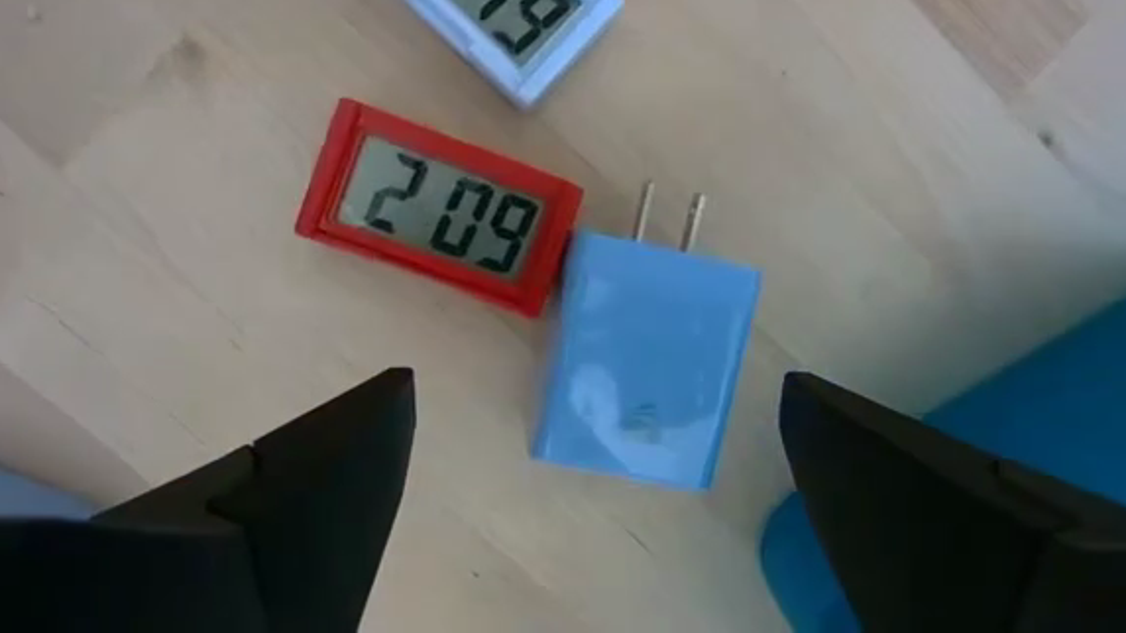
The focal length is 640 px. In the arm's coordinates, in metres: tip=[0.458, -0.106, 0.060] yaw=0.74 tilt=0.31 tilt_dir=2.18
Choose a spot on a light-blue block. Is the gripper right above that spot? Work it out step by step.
Light-blue block: at (659, 305)
Spot straight below the gripper: (576, 366)
Gap right in the picture ≈ 0.018 m
Gap up in the picture ≈ 0.014 m
Picture right, in the arm's axes = (cos(yaw), sin(yaw)) = (cos(0.74), sin(0.74)) = (0.738, 0.674)
Picture up, in the arm's axes = (-sin(yaw), cos(yaw)) = (-0.674, 0.738)
Move = gap right * picture right + gap up * picture up = 0.018 * (0.738, 0.674) + 0.014 * (-0.674, 0.738) = (0.004, 0.022) m
Target = tip + move = (0.458, -0.106) + (0.004, 0.022) = (0.462, -0.084) m
Distance to move = sqrt(0.004^2 + 0.022^2) = 0.022 m
Lined up (within 0.02 m)? 0.022 >= 0.02, so no
